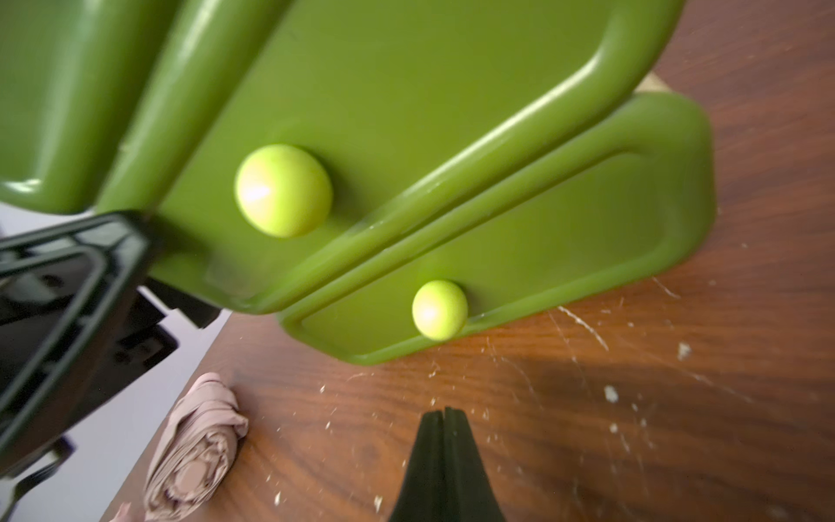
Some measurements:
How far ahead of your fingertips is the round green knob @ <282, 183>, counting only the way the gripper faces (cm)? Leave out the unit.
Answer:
1.3
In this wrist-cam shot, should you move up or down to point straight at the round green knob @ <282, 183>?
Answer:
up
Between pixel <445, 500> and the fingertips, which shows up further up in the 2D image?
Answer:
the fingertips
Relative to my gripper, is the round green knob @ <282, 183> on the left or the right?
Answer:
left
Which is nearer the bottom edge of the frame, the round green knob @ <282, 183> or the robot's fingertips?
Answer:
the robot's fingertips
